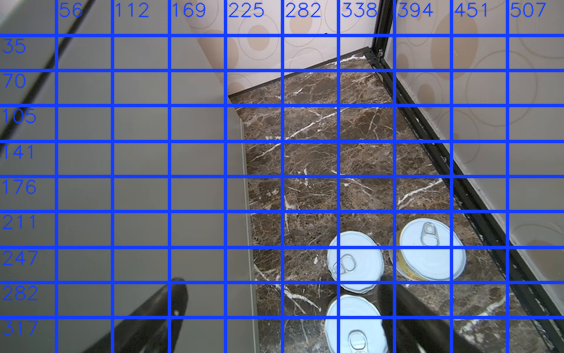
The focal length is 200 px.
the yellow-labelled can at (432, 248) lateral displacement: right 20.4 centimeters
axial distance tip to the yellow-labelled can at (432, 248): 13.1 centimeters
